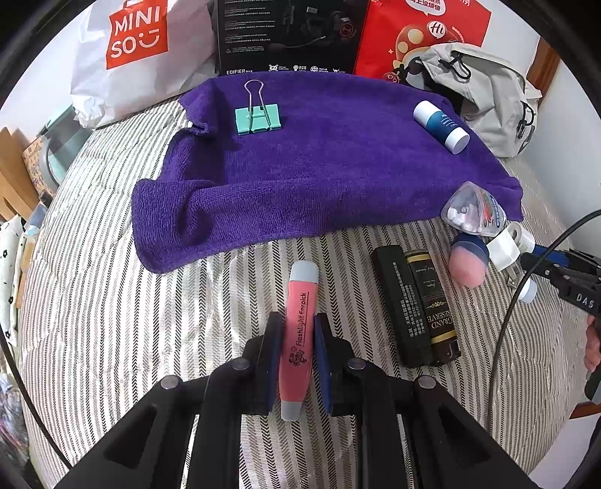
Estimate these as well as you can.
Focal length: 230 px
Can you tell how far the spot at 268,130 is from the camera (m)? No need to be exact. I'd say 0.20 m.
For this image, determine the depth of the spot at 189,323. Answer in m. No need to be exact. Looks like 0.12 m.
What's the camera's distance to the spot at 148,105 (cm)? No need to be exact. I'd estimate 22 cm.
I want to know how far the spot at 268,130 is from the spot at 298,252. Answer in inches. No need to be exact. About 5 in.
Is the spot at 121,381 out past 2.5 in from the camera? Yes.
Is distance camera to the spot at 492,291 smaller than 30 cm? Yes.
